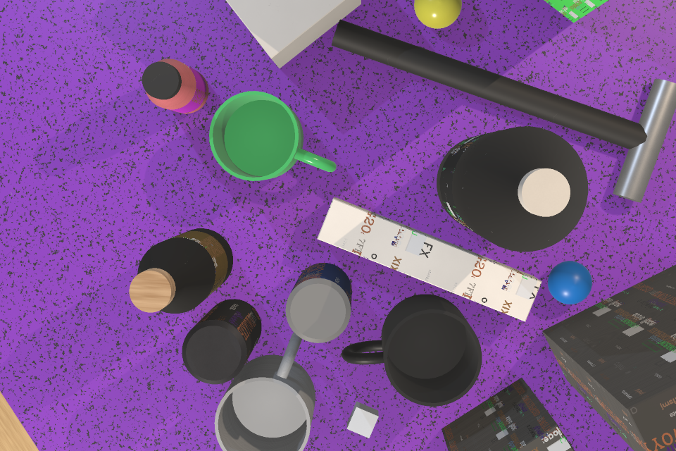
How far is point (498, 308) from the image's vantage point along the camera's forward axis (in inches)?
35.09

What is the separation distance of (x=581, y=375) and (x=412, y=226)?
0.725ft

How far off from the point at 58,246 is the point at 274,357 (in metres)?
0.229

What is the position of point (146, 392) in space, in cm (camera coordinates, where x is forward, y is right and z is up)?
(94.8, -18.2, -15.9)

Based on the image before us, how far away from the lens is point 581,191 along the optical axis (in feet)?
2.239

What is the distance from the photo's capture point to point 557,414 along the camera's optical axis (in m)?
0.941

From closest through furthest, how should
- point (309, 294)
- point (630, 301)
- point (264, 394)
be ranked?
point (309, 294), point (630, 301), point (264, 394)

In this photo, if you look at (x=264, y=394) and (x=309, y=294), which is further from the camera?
(x=264, y=394)

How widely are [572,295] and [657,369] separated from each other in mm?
218

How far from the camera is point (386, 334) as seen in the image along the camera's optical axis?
0.871 meters

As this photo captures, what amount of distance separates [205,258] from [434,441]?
11.93 inches

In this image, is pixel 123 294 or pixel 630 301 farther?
pixel 123 294

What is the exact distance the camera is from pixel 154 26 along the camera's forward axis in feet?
3.040

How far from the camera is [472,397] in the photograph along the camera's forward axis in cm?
94.2

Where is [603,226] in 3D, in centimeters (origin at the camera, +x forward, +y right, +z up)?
(92.9, 24.8, -0.1)

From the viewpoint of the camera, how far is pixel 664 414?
25.15 inches

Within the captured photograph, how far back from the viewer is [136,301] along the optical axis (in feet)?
2.328
